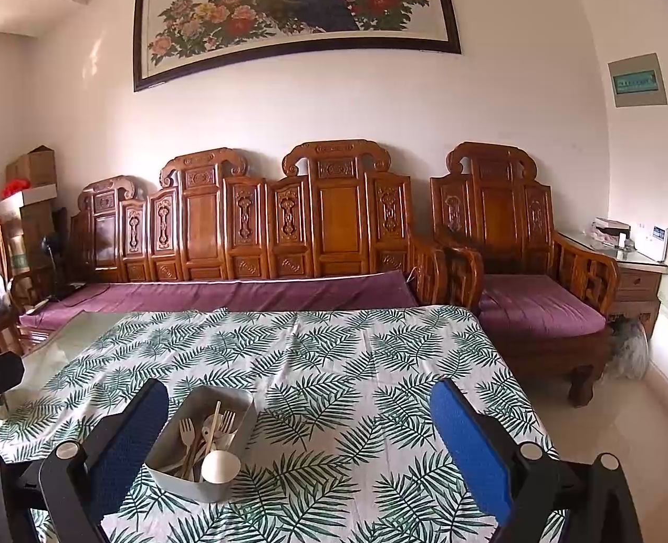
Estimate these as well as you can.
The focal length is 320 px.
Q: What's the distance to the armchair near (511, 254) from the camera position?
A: about 1.47 m
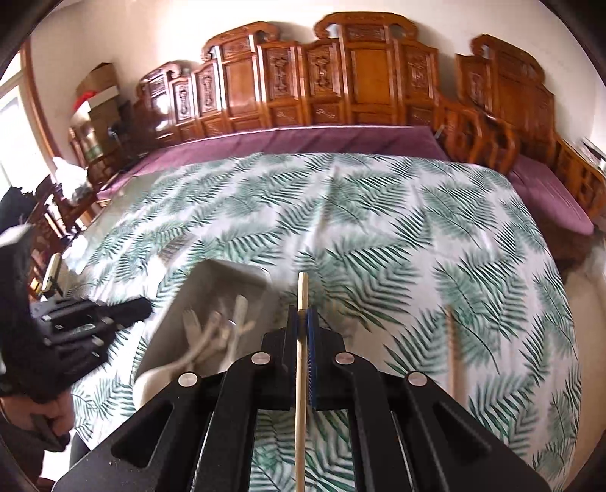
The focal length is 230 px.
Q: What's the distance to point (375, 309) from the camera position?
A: about 0.28 m
